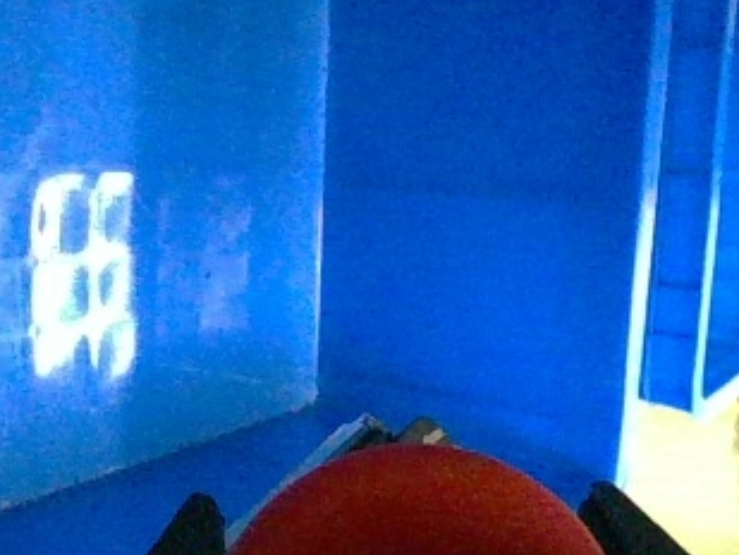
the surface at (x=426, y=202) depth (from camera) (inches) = 18.1
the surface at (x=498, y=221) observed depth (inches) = 17.3
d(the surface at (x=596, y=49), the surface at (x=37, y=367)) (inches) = 10.2
